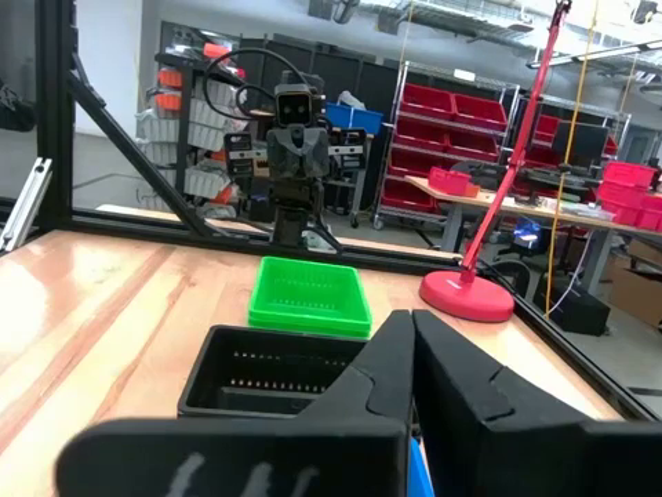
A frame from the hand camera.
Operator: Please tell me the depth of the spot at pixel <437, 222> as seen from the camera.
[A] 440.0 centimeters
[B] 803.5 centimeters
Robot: A
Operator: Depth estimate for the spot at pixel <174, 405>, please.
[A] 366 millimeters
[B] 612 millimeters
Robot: A
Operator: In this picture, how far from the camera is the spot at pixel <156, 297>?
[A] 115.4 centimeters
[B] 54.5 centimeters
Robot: B
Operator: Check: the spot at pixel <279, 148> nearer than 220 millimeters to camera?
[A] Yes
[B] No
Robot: B
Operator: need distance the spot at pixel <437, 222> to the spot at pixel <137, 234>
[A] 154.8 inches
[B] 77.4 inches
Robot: A
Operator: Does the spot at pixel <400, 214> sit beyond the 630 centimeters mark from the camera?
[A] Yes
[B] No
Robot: B
